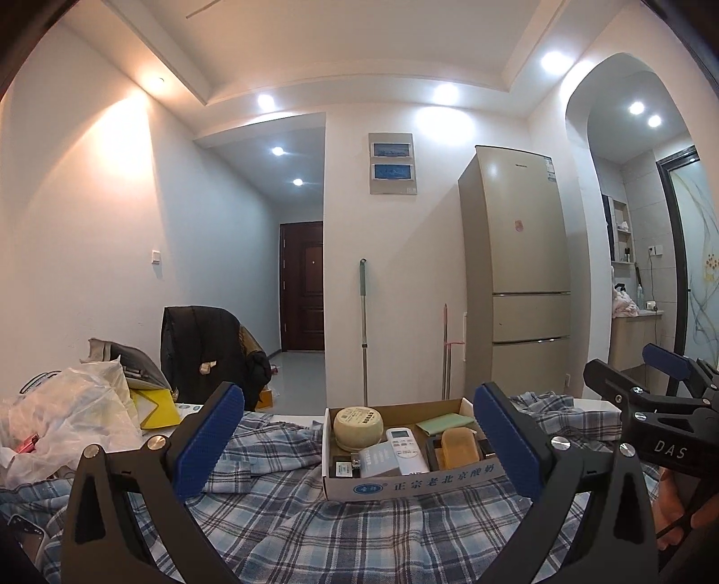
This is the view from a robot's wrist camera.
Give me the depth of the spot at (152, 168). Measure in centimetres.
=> About 142.9 centimetres
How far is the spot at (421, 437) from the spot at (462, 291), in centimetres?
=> About 149.0 centimetres
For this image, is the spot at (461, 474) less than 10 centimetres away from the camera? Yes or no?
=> No
